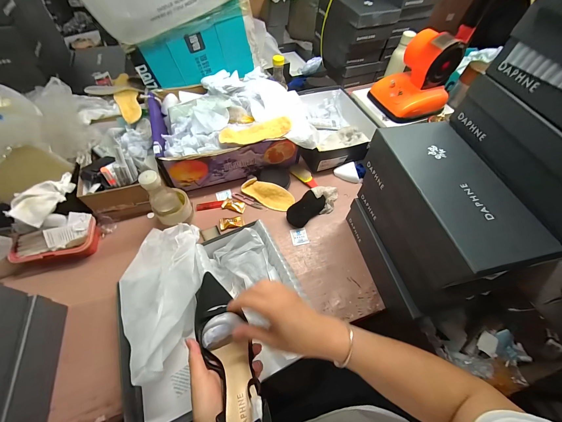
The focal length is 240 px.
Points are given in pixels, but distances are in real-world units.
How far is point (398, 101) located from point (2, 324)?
1.047 meters

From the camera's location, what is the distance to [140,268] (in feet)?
1.744

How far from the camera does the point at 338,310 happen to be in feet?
1.815

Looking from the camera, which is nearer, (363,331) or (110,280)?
(363,331)

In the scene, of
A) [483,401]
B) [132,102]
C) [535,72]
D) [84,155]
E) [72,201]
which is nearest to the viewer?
[483,401]

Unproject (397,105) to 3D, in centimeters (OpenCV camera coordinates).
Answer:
(36.7, -33.4, 74.8)

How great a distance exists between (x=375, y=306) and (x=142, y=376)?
19.28 inches

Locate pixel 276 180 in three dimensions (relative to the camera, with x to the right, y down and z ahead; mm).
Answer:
(-14, -90, 712)

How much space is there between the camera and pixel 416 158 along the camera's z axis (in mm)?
436

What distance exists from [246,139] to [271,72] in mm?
372

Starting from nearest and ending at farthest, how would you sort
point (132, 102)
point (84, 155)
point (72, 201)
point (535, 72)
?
point (535, 72) → point (72, 201) → point (84, 155) → point (132, 102)

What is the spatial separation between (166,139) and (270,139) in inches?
11.02

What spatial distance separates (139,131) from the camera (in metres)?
0.707

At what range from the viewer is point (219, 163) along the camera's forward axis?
65.7 centimetres

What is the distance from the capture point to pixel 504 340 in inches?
33.57

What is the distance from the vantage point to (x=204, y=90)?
756mm

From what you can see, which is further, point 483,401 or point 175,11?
point 175,11

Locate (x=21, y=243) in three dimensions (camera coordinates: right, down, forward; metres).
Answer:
(-0.601, 0.076, 0.549)

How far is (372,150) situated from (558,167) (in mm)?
270

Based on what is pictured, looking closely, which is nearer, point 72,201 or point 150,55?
point 72,201

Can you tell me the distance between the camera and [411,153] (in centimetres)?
44.4

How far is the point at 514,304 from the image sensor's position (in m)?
0.899

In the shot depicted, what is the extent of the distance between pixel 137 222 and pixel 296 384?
560 mm
